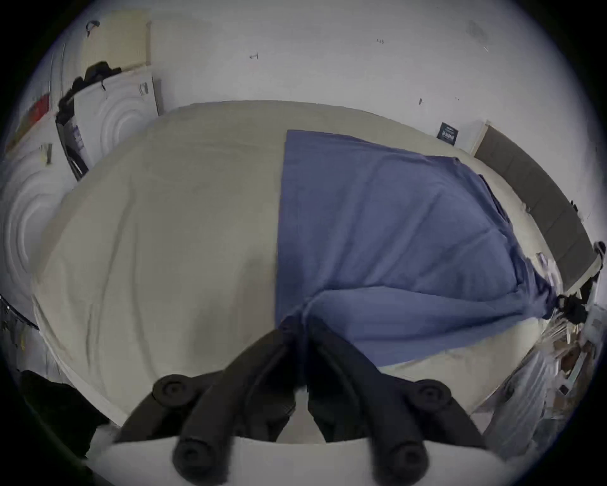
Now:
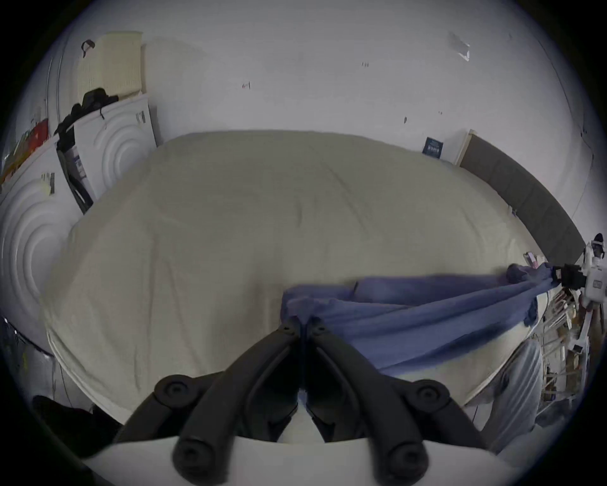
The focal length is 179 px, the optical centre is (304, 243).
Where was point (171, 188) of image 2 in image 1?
[160, 147]
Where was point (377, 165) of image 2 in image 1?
[388, 137]
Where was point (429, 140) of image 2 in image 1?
[444, 125]
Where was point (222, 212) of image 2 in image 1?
[205, 165]
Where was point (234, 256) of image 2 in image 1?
[206, 207]
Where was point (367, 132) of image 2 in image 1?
[380, 110]
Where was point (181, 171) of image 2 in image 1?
[176, 132]
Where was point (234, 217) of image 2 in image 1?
[217, 169]
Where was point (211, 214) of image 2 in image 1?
[193, 167]
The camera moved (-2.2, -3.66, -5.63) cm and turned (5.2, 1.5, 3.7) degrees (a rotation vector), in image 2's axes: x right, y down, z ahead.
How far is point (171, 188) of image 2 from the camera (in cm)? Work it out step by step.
In image 1: (160, 147)
Lens distortion: too large to triangulate
Estimated depth: about 35.8 cm
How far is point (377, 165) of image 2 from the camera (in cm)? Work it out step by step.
In image 1: (388, 137)
Lens distortion: too large to triangulate
Estimated depth: about 55.2 cm
